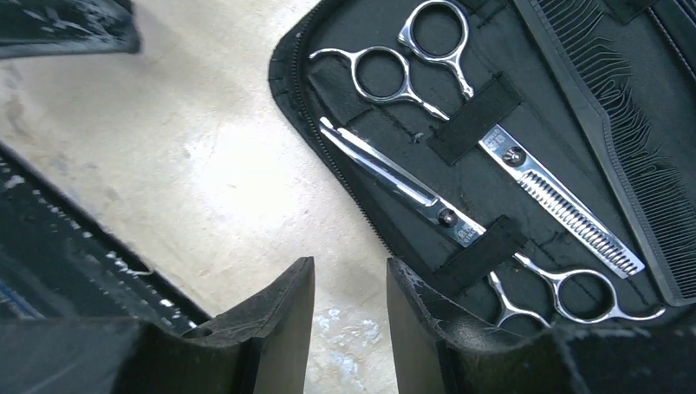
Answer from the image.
(1) Tell me the distance from the camera to pixel (x=508, y=275). Measure in metres.
Solution: 0.163
(2) Tell me the distance from the camera to pixel (x=323, y=8). Measure in metres.
Solution: 0.168
(3) Tell me the distance from the camera to pixel (x=163, y=36). Measure in metres.
Solution: 0.191
(4) Tell me the distance from the camera to pixel (x=205, y=98). Measure in metres.
Solution: 0.190
